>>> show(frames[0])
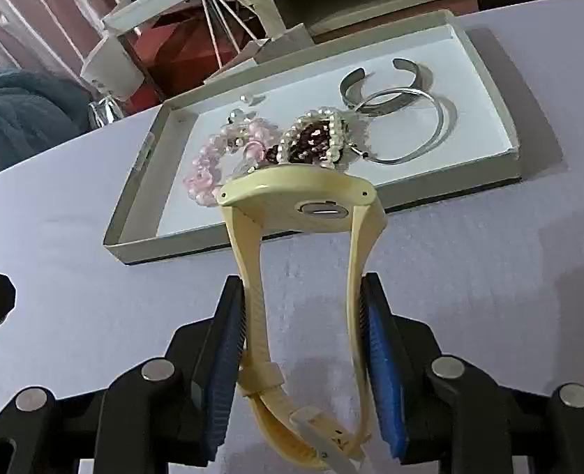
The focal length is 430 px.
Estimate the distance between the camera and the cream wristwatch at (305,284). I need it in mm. 251 mm
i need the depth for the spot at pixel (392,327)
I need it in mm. 96 mm
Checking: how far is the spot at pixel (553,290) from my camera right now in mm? 185 mm
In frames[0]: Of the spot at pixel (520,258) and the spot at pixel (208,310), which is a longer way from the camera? the spot at pixel (208,310)
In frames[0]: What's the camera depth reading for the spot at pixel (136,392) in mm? 74 mm
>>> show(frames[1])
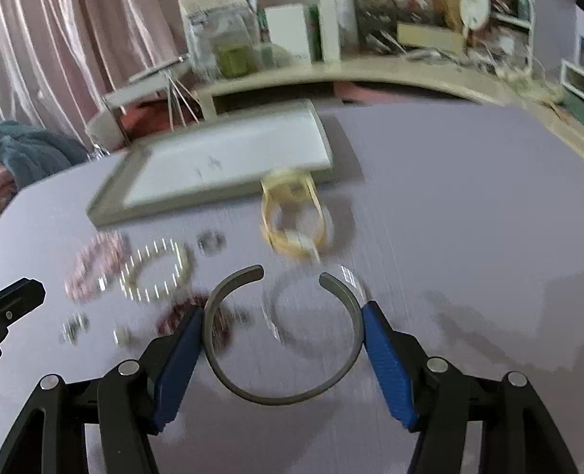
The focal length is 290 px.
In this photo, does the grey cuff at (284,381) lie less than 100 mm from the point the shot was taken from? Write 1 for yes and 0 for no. 0
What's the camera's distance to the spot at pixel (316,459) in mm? 131 mm
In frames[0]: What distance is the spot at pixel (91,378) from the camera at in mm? 273 mm
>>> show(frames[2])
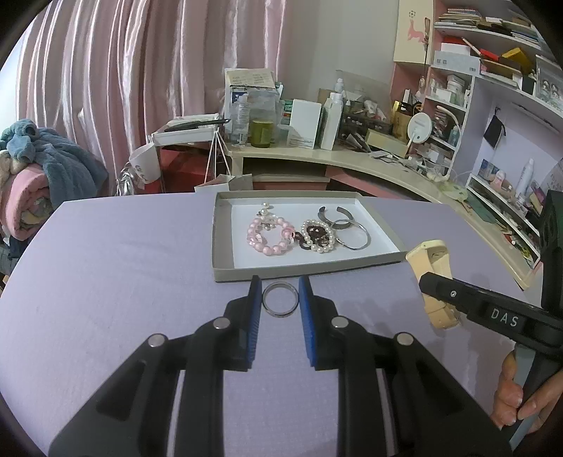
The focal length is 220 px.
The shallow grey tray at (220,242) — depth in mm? 311 mm
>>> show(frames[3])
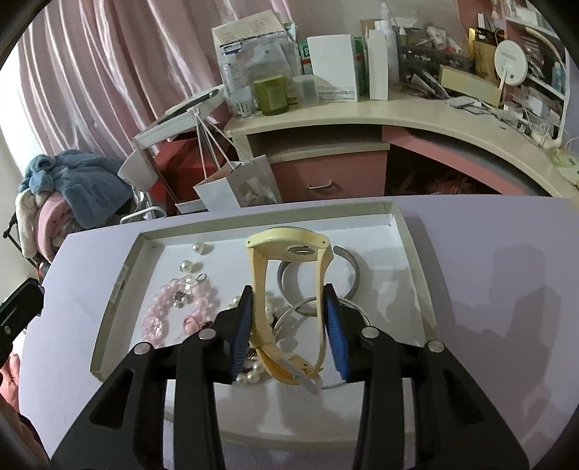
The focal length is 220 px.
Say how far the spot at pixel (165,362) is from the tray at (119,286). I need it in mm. 198 mm
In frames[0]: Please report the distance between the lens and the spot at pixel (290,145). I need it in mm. 318 mm
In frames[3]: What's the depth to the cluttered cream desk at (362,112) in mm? 438 mm
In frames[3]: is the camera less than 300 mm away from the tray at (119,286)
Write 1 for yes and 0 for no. 1
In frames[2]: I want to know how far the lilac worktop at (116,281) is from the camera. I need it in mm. 229 mm
